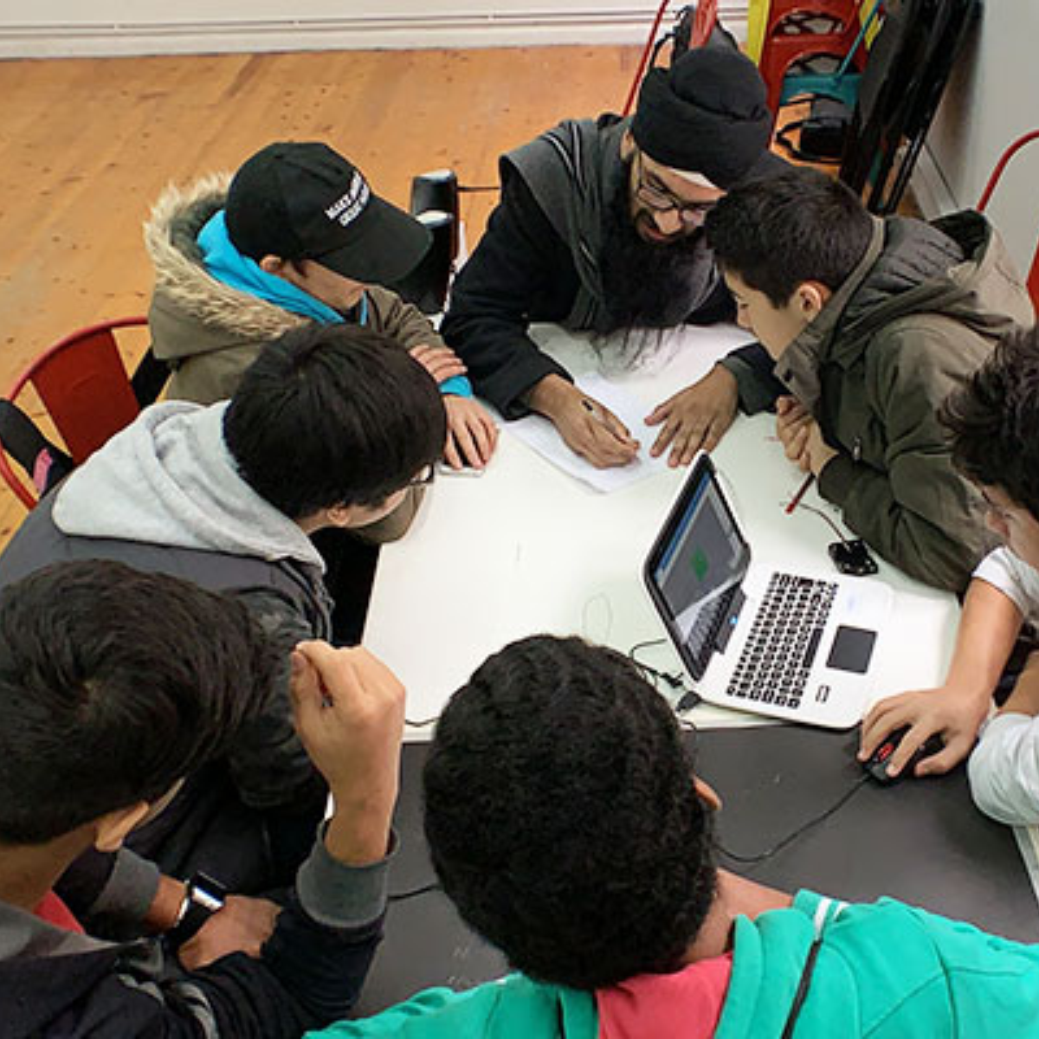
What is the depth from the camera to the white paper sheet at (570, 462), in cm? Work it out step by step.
Edges: (506, 430), (655, 431)
Physical size across the line of sight ≈ 22.9 cm
Size in pixels = sqrt((655 - 506)^2 + (431 - 430)^2) = 149 px
Focal length ≈ 1230 px
Distance = focal length * physical size / size in pixels = 1230 * 22.9 / 149 = 189.0 cm
